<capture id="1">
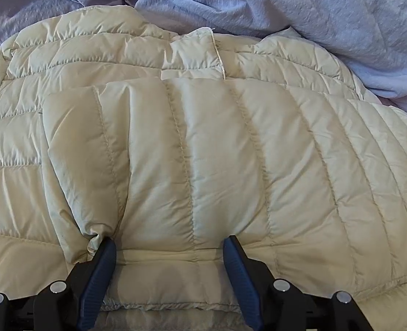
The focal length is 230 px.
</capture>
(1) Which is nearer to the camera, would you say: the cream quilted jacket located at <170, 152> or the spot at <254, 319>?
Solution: The spot at <254, 319>.
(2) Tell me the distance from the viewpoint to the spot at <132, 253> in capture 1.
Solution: 111 mm.
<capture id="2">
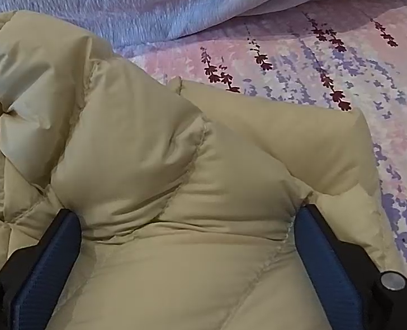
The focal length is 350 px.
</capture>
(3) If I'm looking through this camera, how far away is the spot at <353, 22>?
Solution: 261 mm.
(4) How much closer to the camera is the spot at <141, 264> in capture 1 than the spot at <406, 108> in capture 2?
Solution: 90 mm.
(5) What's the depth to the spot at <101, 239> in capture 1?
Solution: 99 mm.
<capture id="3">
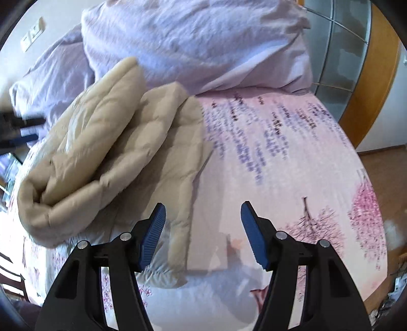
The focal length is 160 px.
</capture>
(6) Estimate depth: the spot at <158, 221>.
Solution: 97 mm.
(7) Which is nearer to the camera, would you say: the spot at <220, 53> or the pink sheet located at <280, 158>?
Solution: The pink sheet located at <280, 158>.
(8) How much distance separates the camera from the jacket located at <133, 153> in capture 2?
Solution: 102 mm.
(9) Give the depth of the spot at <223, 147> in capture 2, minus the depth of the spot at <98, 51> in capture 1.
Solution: -69 mm.
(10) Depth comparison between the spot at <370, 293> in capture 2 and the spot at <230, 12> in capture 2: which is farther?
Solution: The spot at <230, 12> in capture 2.
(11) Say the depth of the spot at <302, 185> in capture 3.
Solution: 207 mm.
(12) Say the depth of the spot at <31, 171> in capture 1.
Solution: 116 mm.
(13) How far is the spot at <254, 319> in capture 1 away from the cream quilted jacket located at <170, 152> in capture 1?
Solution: 94 mm.
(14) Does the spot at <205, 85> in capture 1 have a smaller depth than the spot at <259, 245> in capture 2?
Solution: No.
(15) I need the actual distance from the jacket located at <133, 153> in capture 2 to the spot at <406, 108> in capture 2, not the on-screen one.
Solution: 185 mm.
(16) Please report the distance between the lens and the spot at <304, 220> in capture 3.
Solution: 177 mm.
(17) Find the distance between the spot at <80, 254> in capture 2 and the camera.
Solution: 106 mm.
